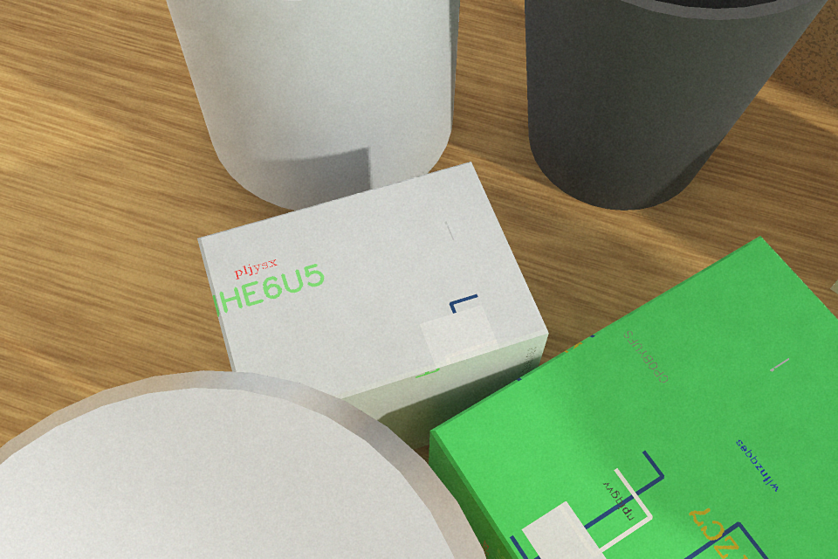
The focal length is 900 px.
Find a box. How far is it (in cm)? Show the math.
Position in the image: (381, 300)
Endpoints: (230, 364), (525, 282)
Size in the image = √((525 - 230)² + (364 - 282)²) = 306 px
Actual size ≈ 6.3 cm
Distance from the camera = focal length · actual size / size in the image = 900 · 6.3 / 306 = 18.5 cm
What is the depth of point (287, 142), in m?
0.221
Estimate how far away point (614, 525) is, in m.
0.176
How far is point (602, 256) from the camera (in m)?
0.249
